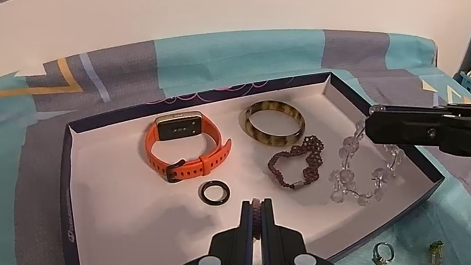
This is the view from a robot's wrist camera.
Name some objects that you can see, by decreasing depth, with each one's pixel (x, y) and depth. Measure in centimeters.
brown bangle: [265, 138]; 25.6 cm
orange smart watch: [187, 123]; 24.1 cm

